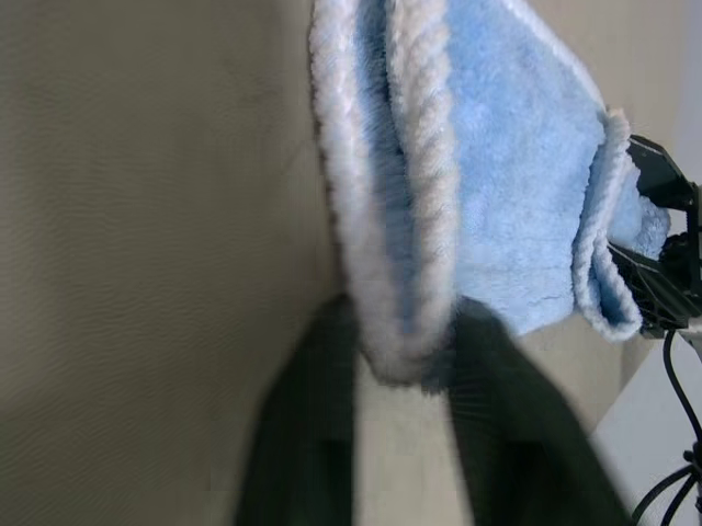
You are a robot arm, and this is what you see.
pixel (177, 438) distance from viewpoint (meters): 0.082
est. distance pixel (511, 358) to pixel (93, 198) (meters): 0.074
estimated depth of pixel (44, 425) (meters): 0.067
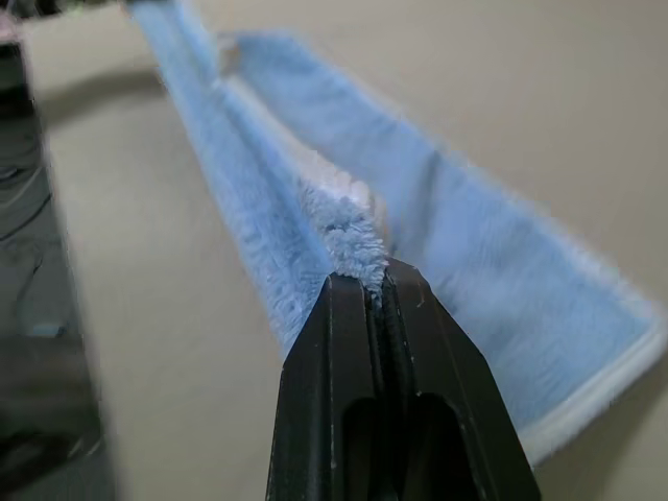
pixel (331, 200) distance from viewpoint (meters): 0.097
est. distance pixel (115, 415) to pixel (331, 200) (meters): 0.132
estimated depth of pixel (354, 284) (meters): 0.081
